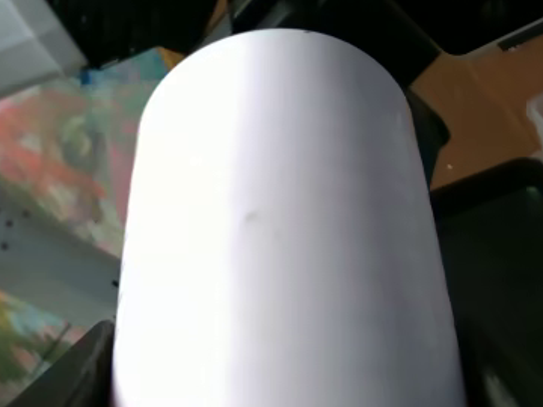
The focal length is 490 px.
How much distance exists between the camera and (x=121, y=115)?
0.937 meters

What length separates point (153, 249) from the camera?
0.263 ft

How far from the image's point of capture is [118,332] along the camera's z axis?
8.0cm

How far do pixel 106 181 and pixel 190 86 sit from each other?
38.43 inches

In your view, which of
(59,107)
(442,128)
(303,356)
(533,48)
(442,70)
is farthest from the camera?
(59,107)

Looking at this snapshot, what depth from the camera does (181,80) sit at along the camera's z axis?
9.9 centimetres

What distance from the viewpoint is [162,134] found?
94 mm

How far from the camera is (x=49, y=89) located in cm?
90.7

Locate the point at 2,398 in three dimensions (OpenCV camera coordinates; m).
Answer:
(-0.790, 0.573, 1.463)

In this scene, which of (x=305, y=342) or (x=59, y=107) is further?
(x=59, y=107)

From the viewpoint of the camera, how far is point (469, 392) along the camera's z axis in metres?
0.067

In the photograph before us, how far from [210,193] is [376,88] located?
42mm

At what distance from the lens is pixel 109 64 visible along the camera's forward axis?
9.31 inches

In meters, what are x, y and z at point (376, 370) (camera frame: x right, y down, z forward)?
(0.014, 0.022, 0.065)

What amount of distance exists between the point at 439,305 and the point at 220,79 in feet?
0.184

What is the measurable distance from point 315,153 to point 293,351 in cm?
3.3

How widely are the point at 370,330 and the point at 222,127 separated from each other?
42mm

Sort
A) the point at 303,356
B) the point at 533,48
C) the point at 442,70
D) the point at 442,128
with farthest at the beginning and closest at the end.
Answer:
the point at 442,70, the point at 533,48, the point at 442,128, the point at 303,356

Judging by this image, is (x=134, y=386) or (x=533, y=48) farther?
(x=533, y=48)

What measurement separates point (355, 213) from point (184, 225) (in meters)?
0.027

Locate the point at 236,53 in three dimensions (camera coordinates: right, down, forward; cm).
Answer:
(-0.7, -2.9, 9.5)

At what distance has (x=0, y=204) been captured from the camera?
36.0 cm

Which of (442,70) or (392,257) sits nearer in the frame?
(392,257)
